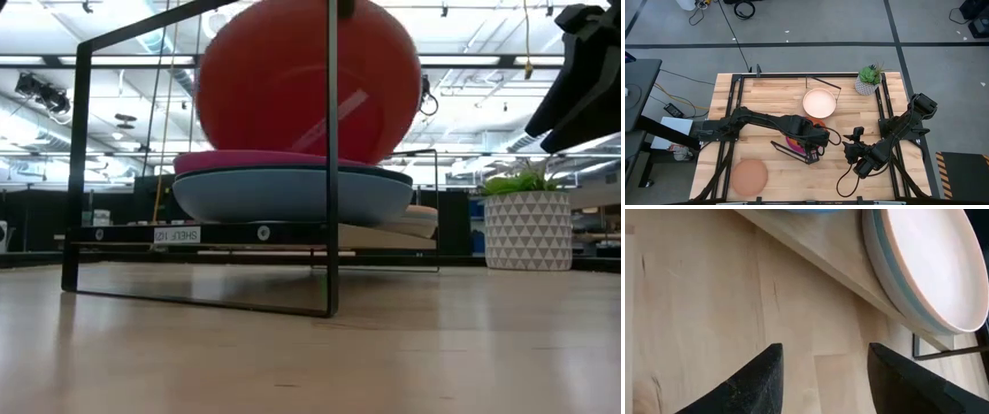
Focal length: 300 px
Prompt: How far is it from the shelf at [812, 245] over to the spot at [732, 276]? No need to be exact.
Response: Around 7 cm.

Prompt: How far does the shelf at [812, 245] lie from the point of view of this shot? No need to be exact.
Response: Around 23 cm.

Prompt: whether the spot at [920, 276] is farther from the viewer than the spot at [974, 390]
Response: No.

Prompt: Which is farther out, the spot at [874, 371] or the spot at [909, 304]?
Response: The spot at [909, 304].

